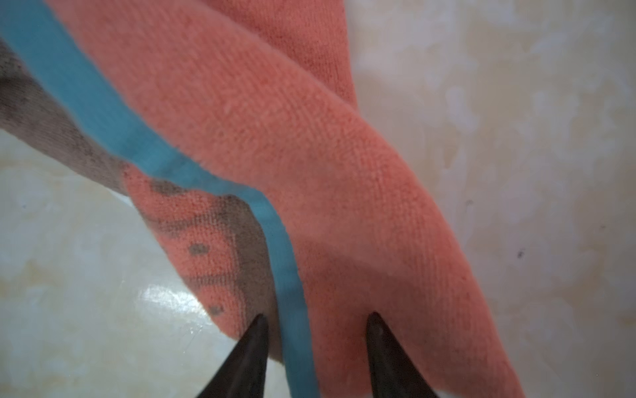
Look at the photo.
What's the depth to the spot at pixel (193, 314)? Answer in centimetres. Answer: About 11.7 centimetres from the camera.
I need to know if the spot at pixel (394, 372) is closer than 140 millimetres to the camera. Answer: Yes.
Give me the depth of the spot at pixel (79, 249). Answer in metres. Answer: About 0.117 metres from the camera.
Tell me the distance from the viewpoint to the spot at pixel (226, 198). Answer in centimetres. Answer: Roughly 10.2 centimetres.
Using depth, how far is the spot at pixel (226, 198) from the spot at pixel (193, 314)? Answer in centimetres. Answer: My estimate is 6.4 centimetres.
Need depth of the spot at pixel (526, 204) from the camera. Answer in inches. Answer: It's roughly 4.9 inches from the lens.
